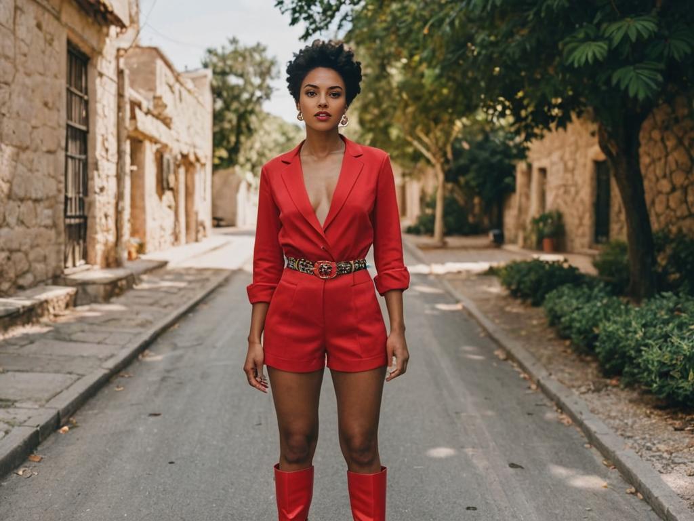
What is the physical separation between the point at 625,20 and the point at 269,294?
420 cm

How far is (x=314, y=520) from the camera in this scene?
352cm

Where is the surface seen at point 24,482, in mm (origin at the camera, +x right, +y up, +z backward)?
(-1708, -1176, -3963)

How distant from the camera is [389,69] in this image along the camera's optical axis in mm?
21484

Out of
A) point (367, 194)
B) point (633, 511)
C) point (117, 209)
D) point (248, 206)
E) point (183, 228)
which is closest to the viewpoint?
point (367, 194)

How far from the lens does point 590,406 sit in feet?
17.6

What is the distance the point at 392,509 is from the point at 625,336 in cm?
284

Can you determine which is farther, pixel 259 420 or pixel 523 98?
pixel 523 98

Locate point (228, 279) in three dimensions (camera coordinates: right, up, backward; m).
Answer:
(-2.26, -0.36, -14.29)

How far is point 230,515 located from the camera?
3.55m

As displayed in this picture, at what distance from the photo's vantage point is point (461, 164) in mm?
27281

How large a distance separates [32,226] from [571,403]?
20.5ft

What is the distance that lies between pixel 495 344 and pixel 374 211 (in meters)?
5.71

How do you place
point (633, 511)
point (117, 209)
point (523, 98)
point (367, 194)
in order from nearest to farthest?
point (367, 194) < point (633, 511) < point (523, 98) < point (117, 209)

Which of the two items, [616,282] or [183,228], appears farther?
[183,228]

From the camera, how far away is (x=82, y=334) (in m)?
7.68

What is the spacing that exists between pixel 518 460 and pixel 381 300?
6555 mm

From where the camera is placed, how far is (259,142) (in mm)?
38562

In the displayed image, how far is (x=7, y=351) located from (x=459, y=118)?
12.8 metres

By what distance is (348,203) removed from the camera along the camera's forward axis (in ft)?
8.75

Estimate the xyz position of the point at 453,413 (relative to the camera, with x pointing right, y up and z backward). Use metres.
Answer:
(0.77, -1.11, -5.41)

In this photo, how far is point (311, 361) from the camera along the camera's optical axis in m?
2.70

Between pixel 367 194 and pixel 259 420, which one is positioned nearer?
pixel 367 194
